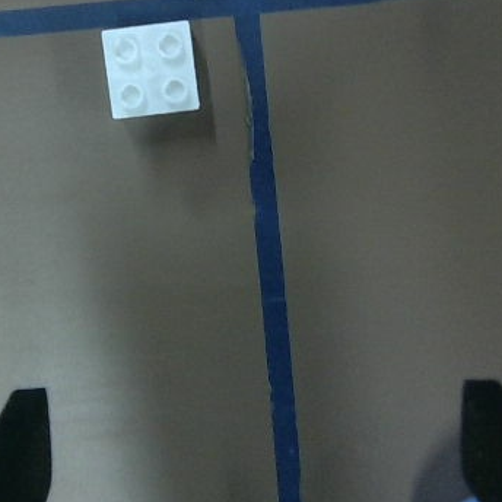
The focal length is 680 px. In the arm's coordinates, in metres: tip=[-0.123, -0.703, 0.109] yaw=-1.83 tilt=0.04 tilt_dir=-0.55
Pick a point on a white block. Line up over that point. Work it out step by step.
White block: pixel (151, 59)
Spot straight below the gripper: (227, 278)
Offset right in the picture ≈ -0.027 m
Offset up in the picture ≈ 0.087 m
Picture right, in the arm's axes = (cos(yaw), sin(yaw)) = (cos(-1.83), sin(-1.83)) = (-0.256, -0.967)
Picture up, in the arm's axes = (-sin(yaw), cos(yaw)) = (0.967, -0.256)
Move = offset right * picture right + offset up * picture up = -0.027 * (-0.256, -0.967) + 0.087 * (0.967, -0.256) = (0.091, 0.004) m
New position = tip + move = (-0.123, -0.703) + (0.091, 0.004) = (-0.032, -0.699) m
Length of the move = sqrt(0.091^2 + 0.004^2) = 0.091 m
Lined up before moving (within 0.02 m)? 0.091 >= 0.02, so no
